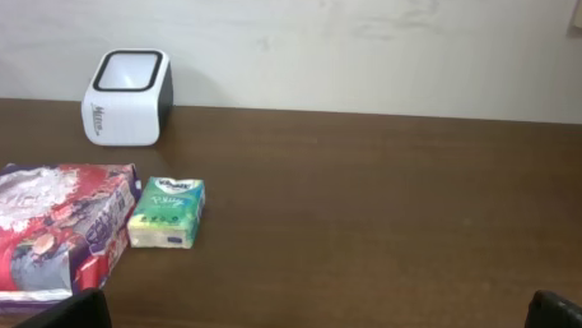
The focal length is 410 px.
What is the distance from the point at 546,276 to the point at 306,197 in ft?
0.76

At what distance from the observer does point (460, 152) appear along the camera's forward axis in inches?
20.79

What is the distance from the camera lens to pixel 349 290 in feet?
1.06

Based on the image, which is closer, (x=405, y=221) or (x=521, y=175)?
(x=405, y=221)

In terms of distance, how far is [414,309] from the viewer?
306 millimetres

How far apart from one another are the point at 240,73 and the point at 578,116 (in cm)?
52.6

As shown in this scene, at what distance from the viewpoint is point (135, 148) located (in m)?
0.52

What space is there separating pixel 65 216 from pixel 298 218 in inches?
7.70

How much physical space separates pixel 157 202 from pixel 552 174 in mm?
450

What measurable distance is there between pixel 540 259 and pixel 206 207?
12.36 inches

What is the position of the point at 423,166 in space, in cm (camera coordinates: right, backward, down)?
(16.1, -49.3, 0.3)

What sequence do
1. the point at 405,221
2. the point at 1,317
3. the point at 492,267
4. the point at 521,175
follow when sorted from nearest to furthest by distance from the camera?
the point at 1,317 < the point at 492,267 < the point at 405,221 < the point at 521,175

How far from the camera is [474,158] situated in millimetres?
515

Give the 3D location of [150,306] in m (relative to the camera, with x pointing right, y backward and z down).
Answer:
(-0.102, -0.308, 0.104)

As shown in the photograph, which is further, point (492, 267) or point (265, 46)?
point (265, 46)

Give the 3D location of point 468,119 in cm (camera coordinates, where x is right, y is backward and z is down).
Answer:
(27.3, -62.1, -6.9)

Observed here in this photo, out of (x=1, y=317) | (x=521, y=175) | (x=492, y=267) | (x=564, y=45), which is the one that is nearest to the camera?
(x=1, y=317)

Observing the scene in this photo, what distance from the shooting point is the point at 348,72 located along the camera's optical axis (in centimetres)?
60.6

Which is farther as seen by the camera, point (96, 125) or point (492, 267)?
point (96, 125)

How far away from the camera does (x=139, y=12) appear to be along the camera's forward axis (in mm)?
587

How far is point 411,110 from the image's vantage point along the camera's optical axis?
628 millimetres

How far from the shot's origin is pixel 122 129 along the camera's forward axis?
514 millimetres

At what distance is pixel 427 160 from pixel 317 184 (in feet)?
0.50
